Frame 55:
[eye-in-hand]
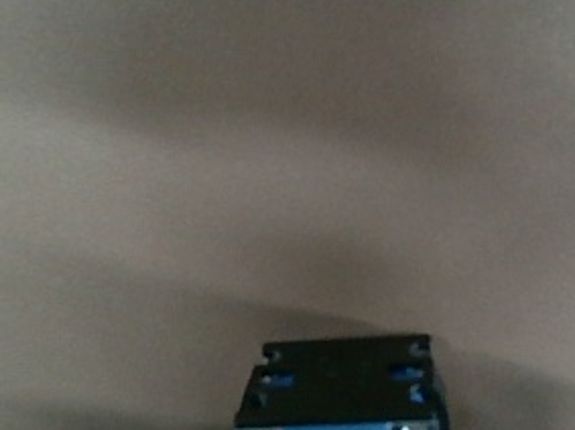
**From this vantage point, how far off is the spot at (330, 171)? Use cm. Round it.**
14cm

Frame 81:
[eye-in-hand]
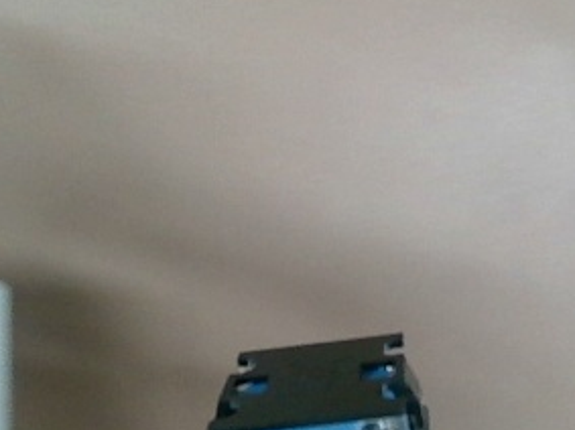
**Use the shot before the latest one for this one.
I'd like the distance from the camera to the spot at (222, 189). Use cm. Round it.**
14cm

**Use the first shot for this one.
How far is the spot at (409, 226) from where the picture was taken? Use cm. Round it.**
14cm

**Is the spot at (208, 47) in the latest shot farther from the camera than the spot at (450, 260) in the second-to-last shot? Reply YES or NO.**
YES

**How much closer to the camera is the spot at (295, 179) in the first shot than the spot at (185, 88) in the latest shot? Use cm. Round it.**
34cm

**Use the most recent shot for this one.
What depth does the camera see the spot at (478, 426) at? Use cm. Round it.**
45cm

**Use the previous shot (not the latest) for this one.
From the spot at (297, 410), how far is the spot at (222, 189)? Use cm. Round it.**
4cm

